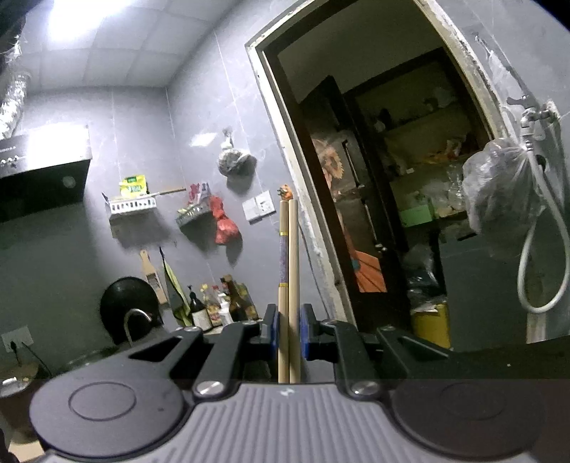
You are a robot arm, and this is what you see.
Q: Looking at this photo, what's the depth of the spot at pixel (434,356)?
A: 6.9 centimeters.
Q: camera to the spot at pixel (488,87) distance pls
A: 47.1 centimeters.
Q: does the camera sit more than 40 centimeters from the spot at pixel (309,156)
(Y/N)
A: Y.
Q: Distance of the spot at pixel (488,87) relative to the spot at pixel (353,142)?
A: 114.9 centimeters.
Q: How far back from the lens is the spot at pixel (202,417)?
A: 4.4 centimeters.
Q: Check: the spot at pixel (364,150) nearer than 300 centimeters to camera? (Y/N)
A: Y.
